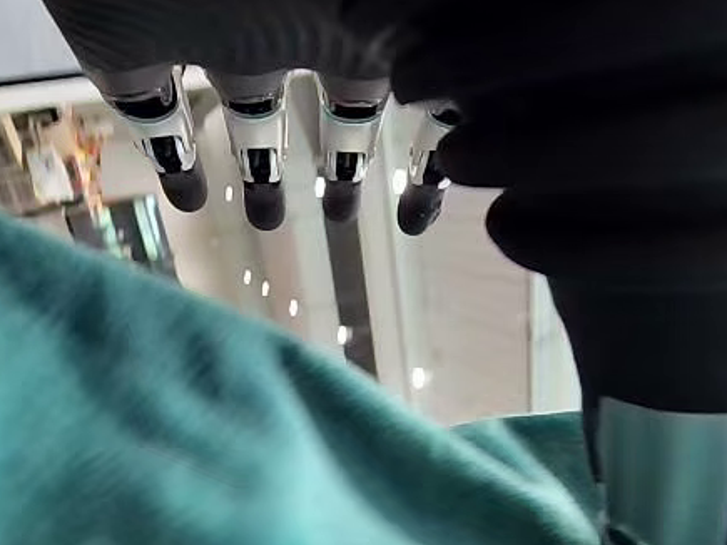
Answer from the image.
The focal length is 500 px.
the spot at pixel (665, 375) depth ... 6 centimetres
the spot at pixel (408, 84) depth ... 7 centimetres
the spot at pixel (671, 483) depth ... 6 centimetres
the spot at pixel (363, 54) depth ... 7 centimetres
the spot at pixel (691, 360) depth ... 6 centimetres
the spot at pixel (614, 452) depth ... 7 centimetres
